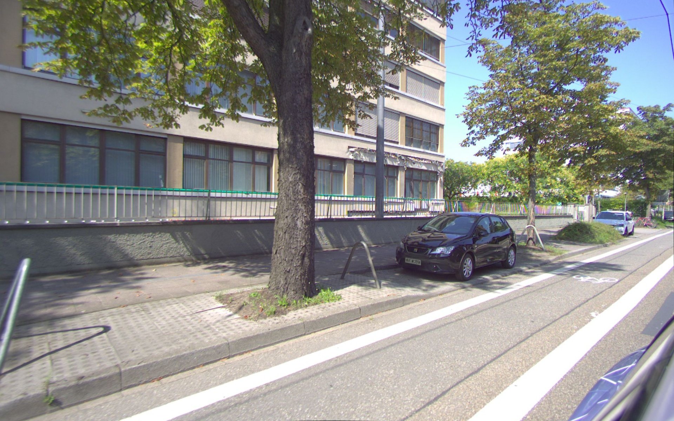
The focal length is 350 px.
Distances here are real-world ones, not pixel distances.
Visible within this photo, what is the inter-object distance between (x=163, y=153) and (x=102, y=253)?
413 inches

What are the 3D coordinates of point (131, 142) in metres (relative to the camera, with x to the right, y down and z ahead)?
(-9.18, -2.81, 15.88)

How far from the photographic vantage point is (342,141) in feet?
77.8

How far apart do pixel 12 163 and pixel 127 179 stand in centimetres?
388

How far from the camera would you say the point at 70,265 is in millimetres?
6804

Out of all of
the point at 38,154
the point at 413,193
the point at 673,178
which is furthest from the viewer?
the point at 673,178

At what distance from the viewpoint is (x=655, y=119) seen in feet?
96.8

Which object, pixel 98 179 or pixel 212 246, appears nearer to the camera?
pixel 212 246

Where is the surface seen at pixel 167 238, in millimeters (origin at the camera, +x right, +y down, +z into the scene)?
(-3768, 713, 7971)

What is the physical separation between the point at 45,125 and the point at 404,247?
583 inches

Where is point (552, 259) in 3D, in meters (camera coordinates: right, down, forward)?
(6.64, 1.53, 10.49)

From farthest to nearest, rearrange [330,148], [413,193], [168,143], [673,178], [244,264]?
[673,178], [413,193], [330,148], [168,143], [244,264]

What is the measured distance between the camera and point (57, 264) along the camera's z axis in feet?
21.8

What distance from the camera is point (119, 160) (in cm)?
1559

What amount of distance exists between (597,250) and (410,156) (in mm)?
16981

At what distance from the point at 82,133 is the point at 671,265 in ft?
68.1

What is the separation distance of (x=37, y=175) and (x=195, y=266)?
35.2ft

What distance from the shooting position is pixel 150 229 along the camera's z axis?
7.71 m

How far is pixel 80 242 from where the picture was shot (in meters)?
6.90

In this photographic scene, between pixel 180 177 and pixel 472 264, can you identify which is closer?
pixel 472 264

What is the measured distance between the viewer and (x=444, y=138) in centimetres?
3229

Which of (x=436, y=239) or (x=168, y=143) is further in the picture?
(x=168, y=143)

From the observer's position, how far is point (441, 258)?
7.38m
